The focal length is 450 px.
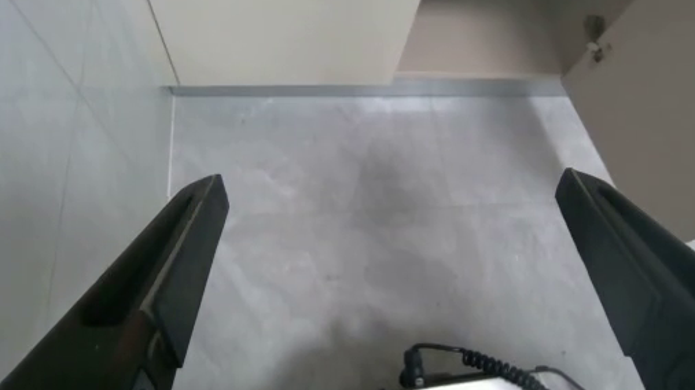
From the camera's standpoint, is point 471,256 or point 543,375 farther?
point 471,256

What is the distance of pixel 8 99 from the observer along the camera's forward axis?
0.348 meters

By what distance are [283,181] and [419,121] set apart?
329mm

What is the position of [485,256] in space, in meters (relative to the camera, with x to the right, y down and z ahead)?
(0.276, 0.122, 0.887)

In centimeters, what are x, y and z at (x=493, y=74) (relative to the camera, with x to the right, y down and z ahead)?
(29.6, -24.3, 90.3)

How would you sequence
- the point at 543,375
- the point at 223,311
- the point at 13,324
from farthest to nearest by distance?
the point at 223,311
the point at 543,375
the point at 13,324

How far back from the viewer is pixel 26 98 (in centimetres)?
37.2

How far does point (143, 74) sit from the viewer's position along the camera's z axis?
68.0 centimetres

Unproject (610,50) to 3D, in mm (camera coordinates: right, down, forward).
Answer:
(479, -264, 803)

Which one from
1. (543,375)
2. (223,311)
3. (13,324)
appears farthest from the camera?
(223,311)

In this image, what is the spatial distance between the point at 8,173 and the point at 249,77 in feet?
1.701

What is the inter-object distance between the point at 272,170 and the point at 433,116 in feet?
1.236

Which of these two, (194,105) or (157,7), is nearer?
(157,7)

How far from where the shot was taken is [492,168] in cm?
96.8

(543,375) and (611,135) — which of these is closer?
(543,375)

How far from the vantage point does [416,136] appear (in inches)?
38.32

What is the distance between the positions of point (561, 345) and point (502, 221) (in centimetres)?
26.3

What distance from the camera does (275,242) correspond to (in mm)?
848

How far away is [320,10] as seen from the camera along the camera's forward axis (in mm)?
673

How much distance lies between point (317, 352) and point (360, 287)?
138mm

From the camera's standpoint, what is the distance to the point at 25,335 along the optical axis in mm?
368

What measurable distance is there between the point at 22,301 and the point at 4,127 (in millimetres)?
139

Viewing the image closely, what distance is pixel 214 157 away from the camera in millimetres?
890
